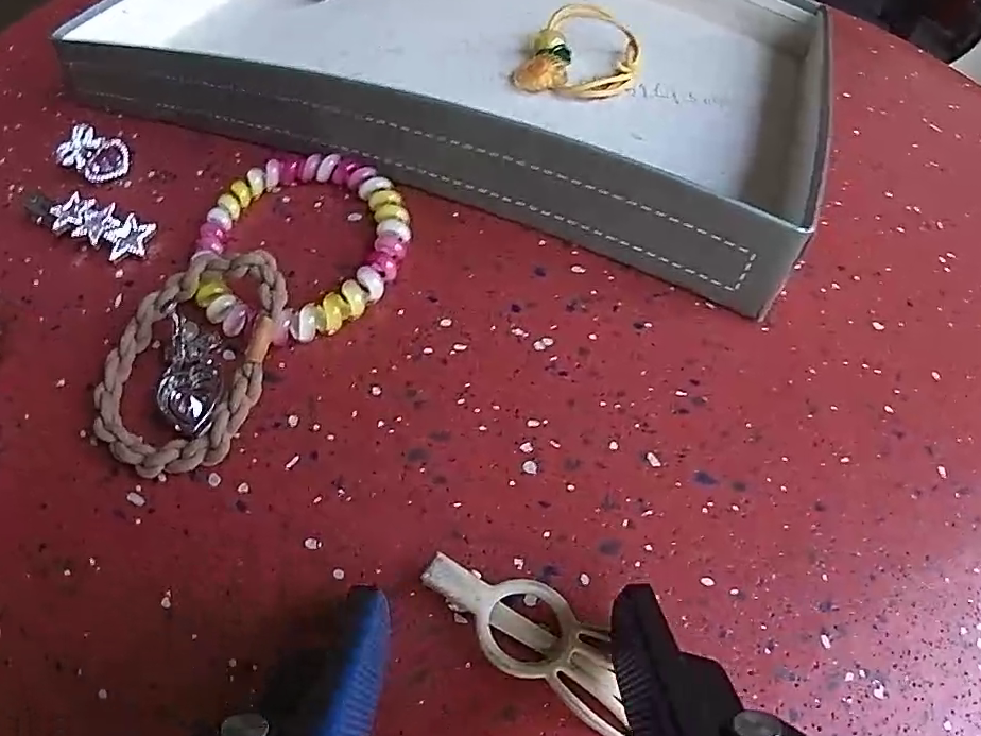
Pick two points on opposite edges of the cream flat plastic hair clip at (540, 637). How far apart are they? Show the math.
Actual size ≈ 1.9 cm
Edges: (515, 678), (566, 599)
Size in pixels = √((566 − 515)² + (678 − 599)²) = 94 px
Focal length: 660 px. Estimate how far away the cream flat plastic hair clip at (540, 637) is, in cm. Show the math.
Depth = focal length × actual size / size in pixels = 660 × 1.9 / 94 = 13.3 cm
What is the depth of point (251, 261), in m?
0.149
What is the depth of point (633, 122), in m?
0.211
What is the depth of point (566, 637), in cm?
12.9
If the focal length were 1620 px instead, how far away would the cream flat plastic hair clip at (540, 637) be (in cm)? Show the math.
Depth = focal length × actual size / size in pixels = 1620 × 1.9 / 94 = 32.7 cm
